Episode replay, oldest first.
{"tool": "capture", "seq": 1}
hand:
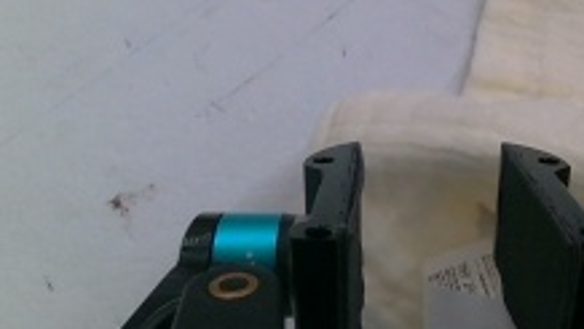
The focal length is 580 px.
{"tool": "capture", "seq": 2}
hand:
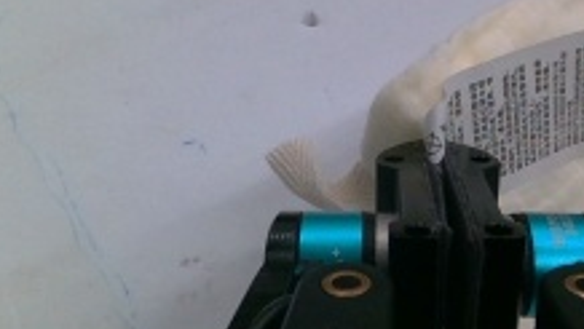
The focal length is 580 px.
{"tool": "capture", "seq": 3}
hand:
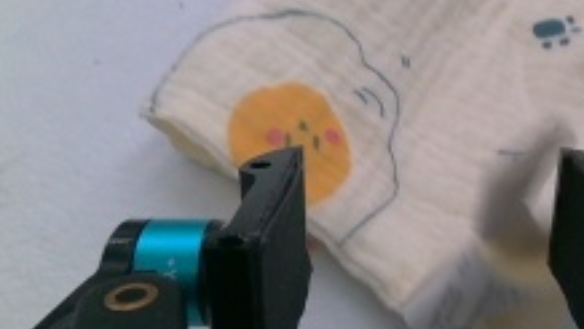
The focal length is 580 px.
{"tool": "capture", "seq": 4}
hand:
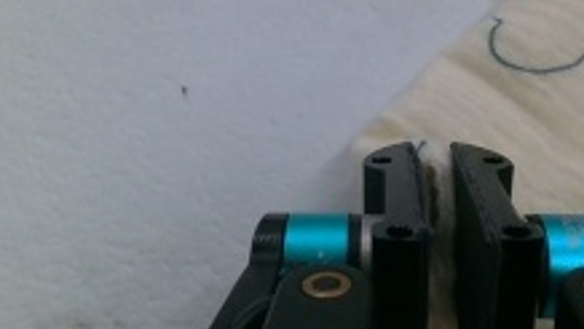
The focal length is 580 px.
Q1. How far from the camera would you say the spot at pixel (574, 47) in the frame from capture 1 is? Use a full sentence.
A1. The spot at pixel (574, 47) in the frame from capture 1 lies at roughly 19.9cm from the camera.

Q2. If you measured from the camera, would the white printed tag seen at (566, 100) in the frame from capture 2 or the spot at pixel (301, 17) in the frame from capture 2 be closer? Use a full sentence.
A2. The white printed tag seen at (566, 100) in the frame from capture 2 and the spot at pixel (301, 17) in the frame from capture 2 differ in depth, and the closer of them is the white printed tag seen at (566, 100) in the frame from capture 2.

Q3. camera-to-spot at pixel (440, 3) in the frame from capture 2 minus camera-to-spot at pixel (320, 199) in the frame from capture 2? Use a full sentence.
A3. Behind the spot at pixel (320, 199) in the frame from capture 2, at a greater camera distance, sits the spot at pixel (440, 3) in the frame from capture 2, by 4.3cm.

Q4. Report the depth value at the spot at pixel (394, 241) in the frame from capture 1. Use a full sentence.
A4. The estimated depth of the spot at pixel (394, 241) in the frame from capture 1 from the camera is 14.9cm.

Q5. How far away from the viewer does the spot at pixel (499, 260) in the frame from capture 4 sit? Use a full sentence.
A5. From the lens, the spot at pixel (499, 260) in the frame from capture 4 is about 7.4cm away.

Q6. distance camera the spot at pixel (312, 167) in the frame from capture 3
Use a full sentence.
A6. The distance between the lens and the spot at pixel (312, 167) in the frame from capture 3 is 16.7cm.

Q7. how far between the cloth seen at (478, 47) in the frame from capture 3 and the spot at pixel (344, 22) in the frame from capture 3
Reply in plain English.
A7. Straight-line distance, the cloth seen at (478, 47) in the frame from capture 3 to the spot at pixel (344, 22) in the frame from capture 3: 4.7cm.

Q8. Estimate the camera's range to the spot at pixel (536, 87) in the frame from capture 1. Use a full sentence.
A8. From the lens, the spot at pixel (536, 87) in the frame from capture 1 is about 18.9cm away.

